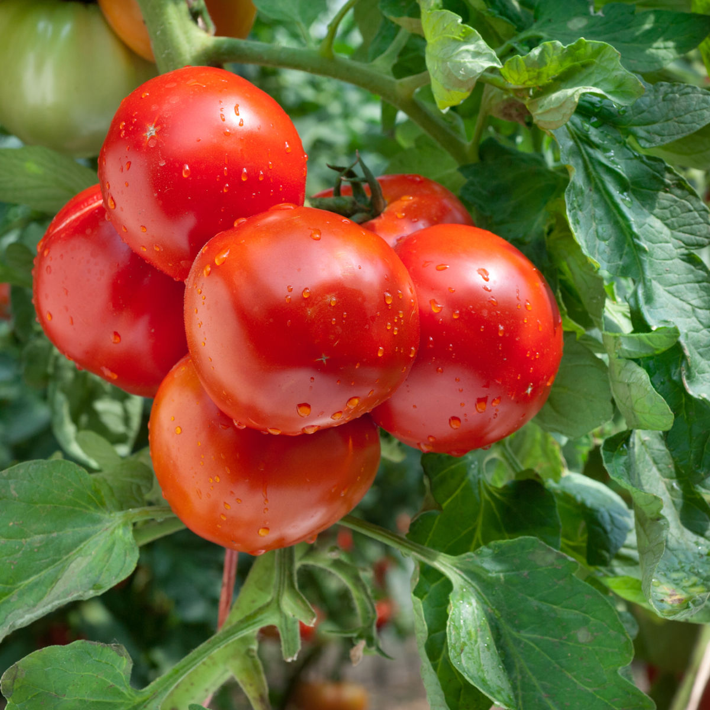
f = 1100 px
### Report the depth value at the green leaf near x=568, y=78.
36.7 centimetres

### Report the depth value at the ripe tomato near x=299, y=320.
33.3 centimetres

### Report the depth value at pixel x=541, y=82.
37.0 centimetres

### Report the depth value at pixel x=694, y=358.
37.1 centimetres

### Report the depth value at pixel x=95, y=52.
51.3 centimetres

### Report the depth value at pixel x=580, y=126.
39.1 centimetres

